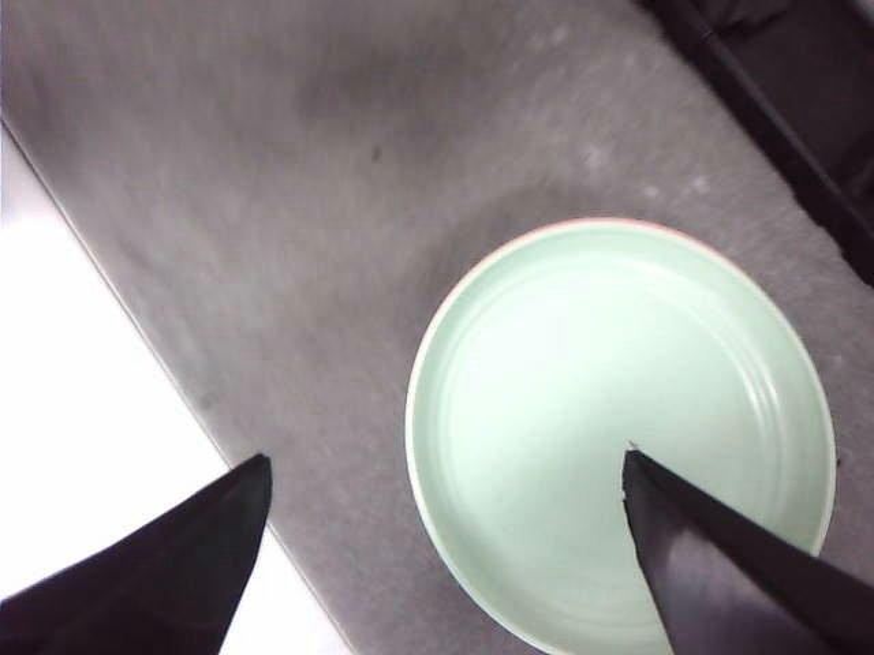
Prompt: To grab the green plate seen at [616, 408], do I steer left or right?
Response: Right.

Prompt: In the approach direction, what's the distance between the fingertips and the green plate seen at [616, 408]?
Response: 174 mm.

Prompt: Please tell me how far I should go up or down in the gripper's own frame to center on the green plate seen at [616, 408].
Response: Down by 81 mm.

